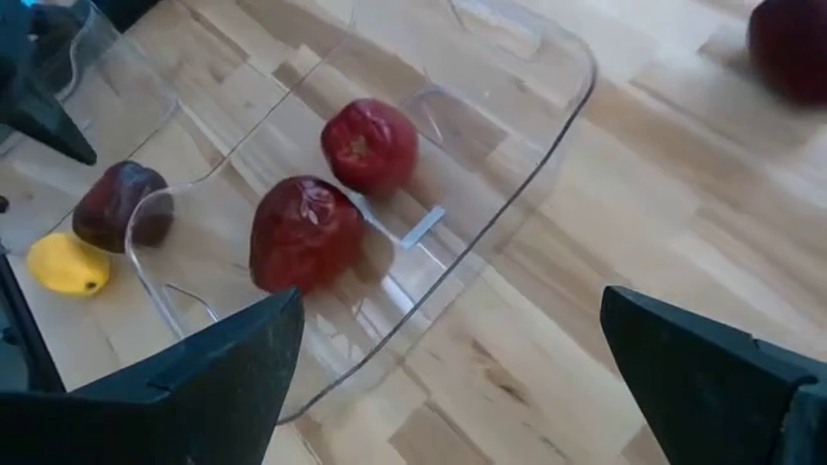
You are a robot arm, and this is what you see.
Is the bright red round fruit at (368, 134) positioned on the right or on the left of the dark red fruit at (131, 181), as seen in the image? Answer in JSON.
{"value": "right"}
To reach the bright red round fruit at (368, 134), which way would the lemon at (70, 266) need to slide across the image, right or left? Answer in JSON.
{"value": "right"}
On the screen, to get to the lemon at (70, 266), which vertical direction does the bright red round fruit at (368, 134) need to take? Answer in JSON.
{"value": "down"}
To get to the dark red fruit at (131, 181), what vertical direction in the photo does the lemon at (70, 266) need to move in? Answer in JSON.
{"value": "up"}
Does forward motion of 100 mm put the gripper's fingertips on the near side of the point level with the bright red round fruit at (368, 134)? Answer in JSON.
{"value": true}
